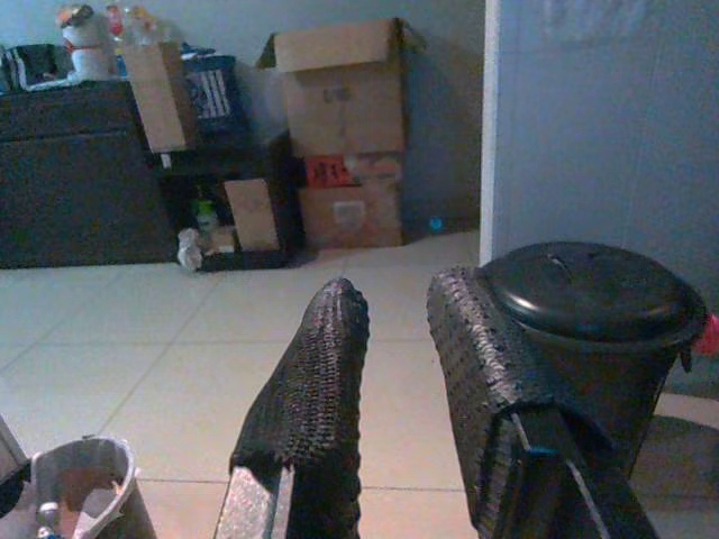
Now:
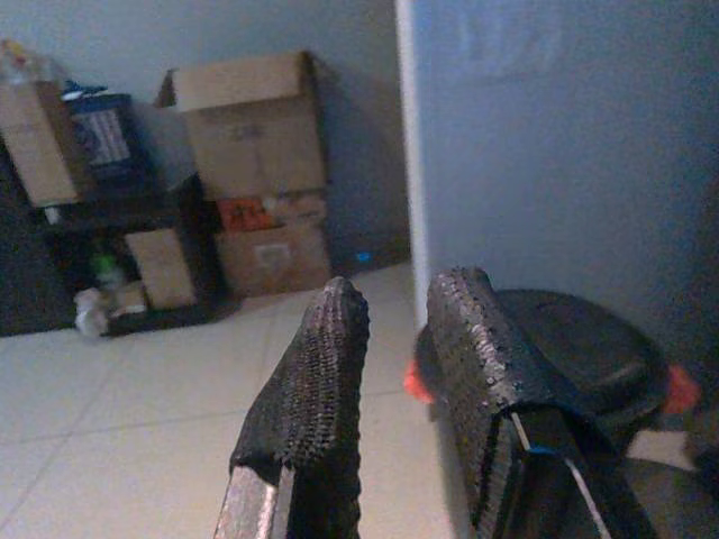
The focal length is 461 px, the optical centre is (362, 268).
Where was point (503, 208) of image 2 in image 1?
[571, 168]
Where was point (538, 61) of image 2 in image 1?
[619, 26]
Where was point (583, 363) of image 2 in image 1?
[625, 301]
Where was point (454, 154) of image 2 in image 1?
[527, 114]
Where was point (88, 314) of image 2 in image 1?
[187, 250]
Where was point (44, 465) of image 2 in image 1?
[153, 363]
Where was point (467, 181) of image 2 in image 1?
[538, 141]
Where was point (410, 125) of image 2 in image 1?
[488, 86]
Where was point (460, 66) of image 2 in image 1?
[540, 30]
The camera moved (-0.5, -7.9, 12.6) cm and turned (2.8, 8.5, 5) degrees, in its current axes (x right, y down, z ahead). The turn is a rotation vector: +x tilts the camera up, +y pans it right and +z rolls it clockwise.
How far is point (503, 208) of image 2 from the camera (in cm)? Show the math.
In image 1: (571, 168)
Lens distortion: small
Without the rotation = (571, 168) rotated by (-2.8, -8.5, -5) degrees = (484, 182)
Parallax in y = 182 − 208 = -26 px
Pixels from centre = 182 − 268 = -86 px
Depth = (focal length × move down − pixels from centre × move ahead) / parallax = (461 × (-7.9) − (-86) × 12.6) / (-26) = (-3641.9 − (-1083.6)) / (-26) = -2558.3 / (-26) = 98.4 cm
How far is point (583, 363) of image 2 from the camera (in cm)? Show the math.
In image 1: (625, 301)
Lens distortion: small
Without the rotation = (625, 301) rotated by (-2.8, -8.5, -5) degrees = (544, 302)
Parallax in y = 302 − 363 = -61 px
Pixels from centre = 302 − 268 = 34 px
Depth = (focal length × move down − pixels from centre × move ahead) / parallax = (461 × (-7.9) − 34 × 12.6) / (-61) = (-3641.9 − 428.4) / (-61) = -4070.3 / (-61) = 66.7 cm
